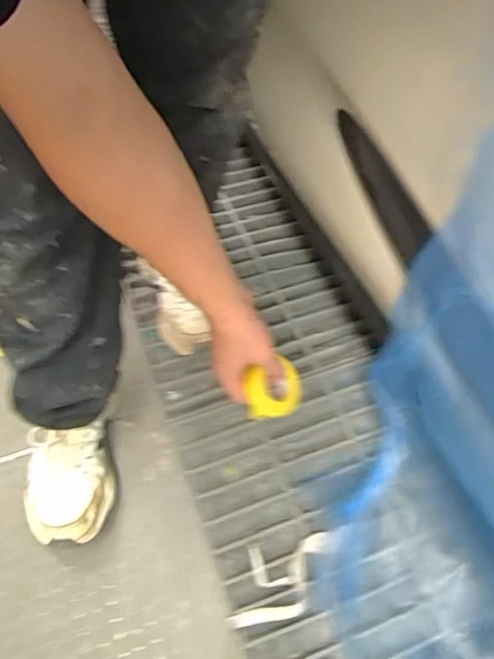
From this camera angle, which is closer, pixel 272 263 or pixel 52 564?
pixel 52 564

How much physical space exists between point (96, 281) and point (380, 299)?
32.7cm

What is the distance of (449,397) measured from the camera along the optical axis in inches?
20.52

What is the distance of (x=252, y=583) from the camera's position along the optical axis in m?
0.674

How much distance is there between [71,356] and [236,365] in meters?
0.204

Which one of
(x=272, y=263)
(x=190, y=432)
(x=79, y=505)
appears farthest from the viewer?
(x=272, y=263)

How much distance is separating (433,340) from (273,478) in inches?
14.32

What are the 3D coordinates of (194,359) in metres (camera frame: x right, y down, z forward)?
(-0.087, 0.050, 0.861)

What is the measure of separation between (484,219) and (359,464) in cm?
47.3

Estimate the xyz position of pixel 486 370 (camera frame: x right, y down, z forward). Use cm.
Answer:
(20.6, 3.5, 44.3)

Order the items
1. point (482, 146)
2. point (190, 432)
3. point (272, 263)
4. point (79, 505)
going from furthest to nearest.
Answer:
point (272, 263) > point (190, 432) > point (79, 505) > point (482, 146)

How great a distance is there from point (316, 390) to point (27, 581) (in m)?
0.477

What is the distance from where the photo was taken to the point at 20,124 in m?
0.338

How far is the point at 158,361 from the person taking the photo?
32.99 inches

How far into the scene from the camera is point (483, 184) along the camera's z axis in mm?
377

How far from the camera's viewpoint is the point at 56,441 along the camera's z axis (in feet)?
2.123

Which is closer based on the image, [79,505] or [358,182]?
[358,182]

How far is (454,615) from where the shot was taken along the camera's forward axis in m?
0.655

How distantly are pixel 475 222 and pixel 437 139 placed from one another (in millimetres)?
82

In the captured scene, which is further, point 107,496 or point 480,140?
point 107,496

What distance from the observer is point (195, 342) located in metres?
0.790

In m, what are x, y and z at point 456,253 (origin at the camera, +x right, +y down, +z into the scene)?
(0.174, -0.063, 0.427)

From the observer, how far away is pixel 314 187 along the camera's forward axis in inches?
26.25
